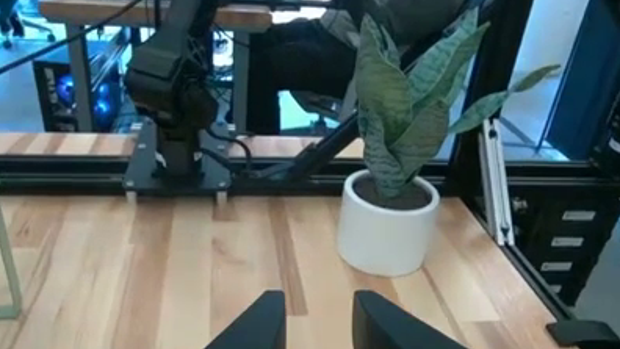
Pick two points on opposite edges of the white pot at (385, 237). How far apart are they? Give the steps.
Physical span ≈ 9.2 cm
Edges: (341, 218), (434, 232)
Apparent span = √((434 - 341)² + (232 - 218)²) = 94 px
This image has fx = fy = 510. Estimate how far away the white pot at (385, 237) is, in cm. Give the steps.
Distance = focal length · physical span / apparent span = 510 · 9.2 / 94 = 49.9 cm
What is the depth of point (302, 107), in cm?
212.4
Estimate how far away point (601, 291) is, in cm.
184.8
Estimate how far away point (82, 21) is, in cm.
165.9
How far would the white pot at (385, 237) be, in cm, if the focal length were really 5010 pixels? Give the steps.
Distance = focal length · physical span / apparent span = 5010 · 9.2 / 94 = 490.3 cm
